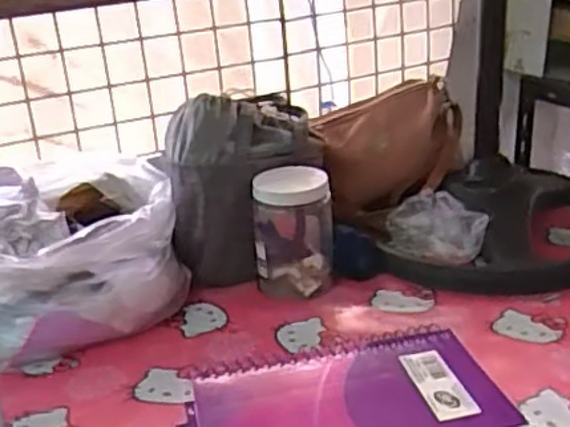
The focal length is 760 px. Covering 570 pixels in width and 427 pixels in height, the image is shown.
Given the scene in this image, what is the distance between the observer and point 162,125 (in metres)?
1.117

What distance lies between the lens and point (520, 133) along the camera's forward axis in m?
1.344

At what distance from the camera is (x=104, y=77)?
1.063m

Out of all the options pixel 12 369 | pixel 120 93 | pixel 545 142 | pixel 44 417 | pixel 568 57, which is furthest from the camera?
pixel 545 142

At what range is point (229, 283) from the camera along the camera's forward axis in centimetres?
102.7

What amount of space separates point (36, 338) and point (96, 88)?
373 mm

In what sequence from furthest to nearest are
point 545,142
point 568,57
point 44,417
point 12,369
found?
point 545,142
point 568,57
point 12,369
point 44,417

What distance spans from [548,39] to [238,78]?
531 millimetres

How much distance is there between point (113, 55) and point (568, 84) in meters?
0.711

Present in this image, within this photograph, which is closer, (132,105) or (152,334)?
(152,334)

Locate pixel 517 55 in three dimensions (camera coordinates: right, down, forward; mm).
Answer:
(401, -273, 1306)

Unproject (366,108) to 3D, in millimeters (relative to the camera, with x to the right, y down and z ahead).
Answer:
(124, -161, 1158)

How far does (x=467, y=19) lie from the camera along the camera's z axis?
1205mm

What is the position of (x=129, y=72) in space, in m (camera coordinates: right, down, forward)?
(-0.220, -0.200, 1.077)

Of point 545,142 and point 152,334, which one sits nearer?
point 152,334

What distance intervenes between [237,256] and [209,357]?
16.1 cm

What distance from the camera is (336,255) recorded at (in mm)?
1053

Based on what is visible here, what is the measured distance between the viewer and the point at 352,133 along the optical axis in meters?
1.135

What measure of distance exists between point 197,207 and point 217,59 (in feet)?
0.850

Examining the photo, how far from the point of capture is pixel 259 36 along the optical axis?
1.144m

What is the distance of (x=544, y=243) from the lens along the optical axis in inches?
44.17

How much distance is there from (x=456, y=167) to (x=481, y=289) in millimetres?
248

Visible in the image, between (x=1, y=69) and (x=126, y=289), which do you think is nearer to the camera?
(x=126, y=289)
